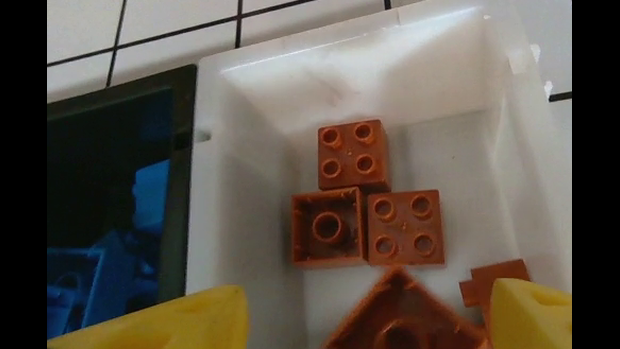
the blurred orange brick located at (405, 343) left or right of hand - Right.
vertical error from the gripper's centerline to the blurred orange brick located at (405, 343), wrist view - Down by 67 mm.
